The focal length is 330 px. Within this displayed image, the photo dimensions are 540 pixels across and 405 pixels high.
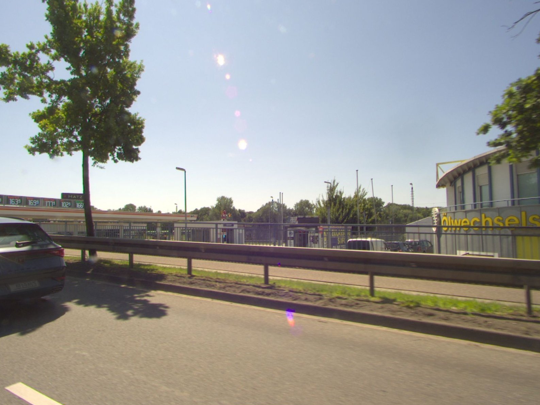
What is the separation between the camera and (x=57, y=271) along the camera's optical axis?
15.7ft

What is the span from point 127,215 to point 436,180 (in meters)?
37.8

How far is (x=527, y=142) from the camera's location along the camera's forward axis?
525 cm

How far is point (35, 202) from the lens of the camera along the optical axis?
3590cm

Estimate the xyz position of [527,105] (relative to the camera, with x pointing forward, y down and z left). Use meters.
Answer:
(5.16, -1.40, -3.86)

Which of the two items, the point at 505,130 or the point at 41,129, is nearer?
the point at 505,130

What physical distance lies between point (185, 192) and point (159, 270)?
1670 cm

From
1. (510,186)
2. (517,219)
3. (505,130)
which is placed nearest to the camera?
(505,130)

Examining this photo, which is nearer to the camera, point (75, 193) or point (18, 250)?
point (18, 250)

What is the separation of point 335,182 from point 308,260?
81.1ft

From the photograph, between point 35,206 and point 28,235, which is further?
point 35,206

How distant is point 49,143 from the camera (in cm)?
1019

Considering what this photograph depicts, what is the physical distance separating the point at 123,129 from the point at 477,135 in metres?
8.94

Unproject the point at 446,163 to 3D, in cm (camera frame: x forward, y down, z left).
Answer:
(2323, -254, -1207)

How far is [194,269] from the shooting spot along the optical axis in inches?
329

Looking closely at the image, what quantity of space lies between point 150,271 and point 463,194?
62.2 ft

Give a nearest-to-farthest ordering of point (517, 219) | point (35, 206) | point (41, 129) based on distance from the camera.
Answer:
point (41, 129) → point (517, 219) → point (35, 206)

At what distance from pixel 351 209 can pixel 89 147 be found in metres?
22.8

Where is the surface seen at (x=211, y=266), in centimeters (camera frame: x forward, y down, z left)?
(943, 176, 166)

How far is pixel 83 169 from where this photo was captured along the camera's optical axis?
957 cm

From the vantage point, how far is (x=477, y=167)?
19.0 metres

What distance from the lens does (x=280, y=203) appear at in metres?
25.2

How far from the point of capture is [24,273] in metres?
4.39
